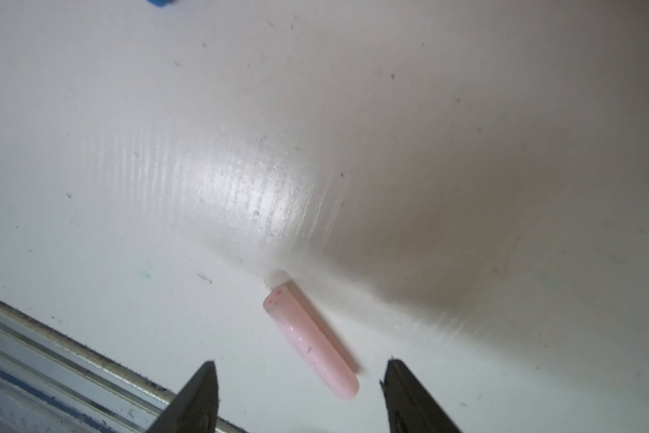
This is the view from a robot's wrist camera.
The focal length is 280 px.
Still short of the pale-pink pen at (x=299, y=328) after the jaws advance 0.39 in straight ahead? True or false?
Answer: True
